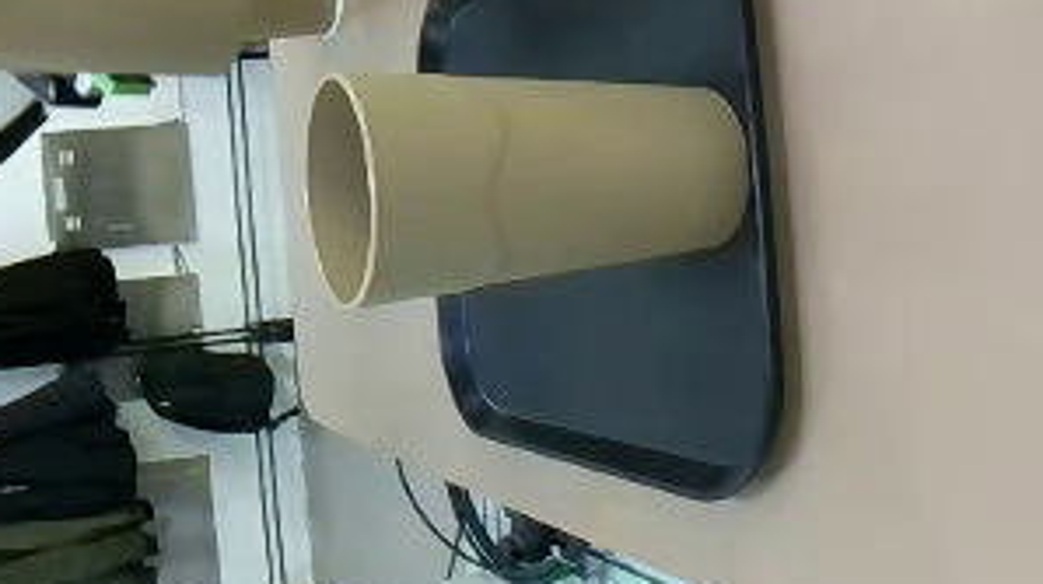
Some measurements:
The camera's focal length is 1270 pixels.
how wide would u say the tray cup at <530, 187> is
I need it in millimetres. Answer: I'd estimate 74 mm.
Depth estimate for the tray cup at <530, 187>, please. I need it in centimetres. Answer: Roughly 44.2 cm.
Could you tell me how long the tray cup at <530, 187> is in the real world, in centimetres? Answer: 17.3 cm.
